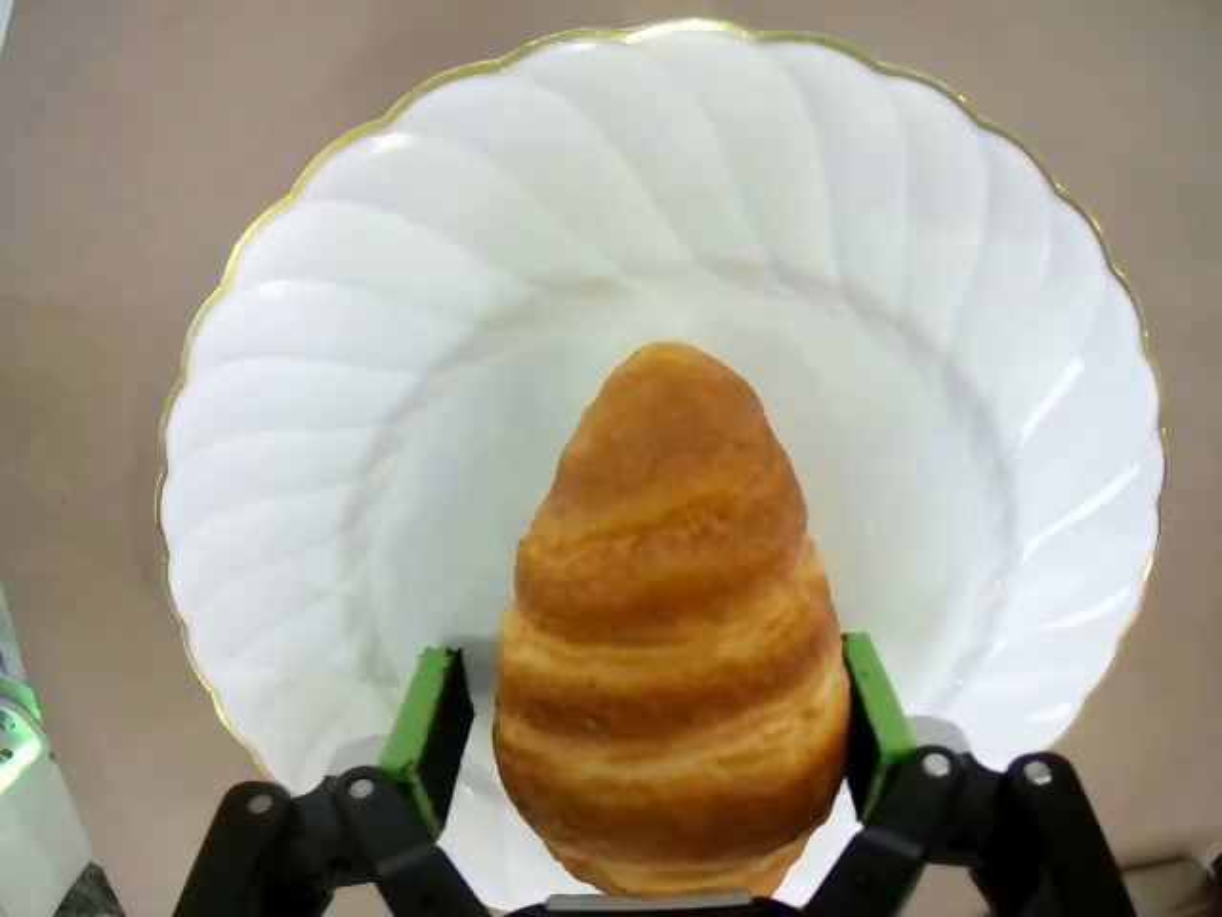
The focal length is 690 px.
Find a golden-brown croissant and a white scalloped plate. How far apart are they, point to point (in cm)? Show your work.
Golden-brown croissant: pixel (673, 726), depth: about 10.3 cm
White scalloped plate: pixel (783, 201), depth: about 10.5 cm
Offset in the image plane: about 8.6 cm
Depth offset = 10.5 - 10.3 = 0.2 cm
Total distance = sqrt(offset in the image plane^2 + depth offset^2) = sqrt(8.6^2 + 0.2^2) = 8.6 cm
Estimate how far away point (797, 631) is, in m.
0.106
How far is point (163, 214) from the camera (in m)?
0.110
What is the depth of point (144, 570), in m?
0.143
